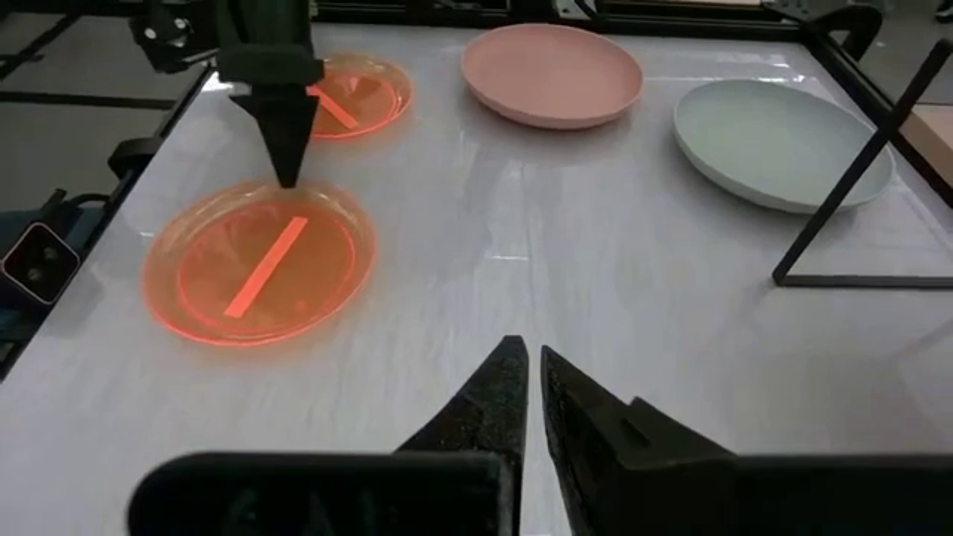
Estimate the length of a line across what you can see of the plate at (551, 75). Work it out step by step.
Real size ≈ 18.9 cm
Opposite edges: (461, 65), (640, 87)
Size in the image = sqrt((640 - 461)^2 + (87 - 65)^2) = 180 px
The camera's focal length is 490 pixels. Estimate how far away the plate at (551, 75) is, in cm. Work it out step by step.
Depth = focal length * real size / size in the image = 490 * 18.9 / 180 = 51.5 cm
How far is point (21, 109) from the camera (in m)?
1.892
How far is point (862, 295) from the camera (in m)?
0.365
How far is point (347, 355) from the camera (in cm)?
31.3
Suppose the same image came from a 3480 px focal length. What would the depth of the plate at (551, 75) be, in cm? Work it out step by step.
Depth = focal length * real size / size in the image = 3480 * 18.9 / 180 = 365.4 cm
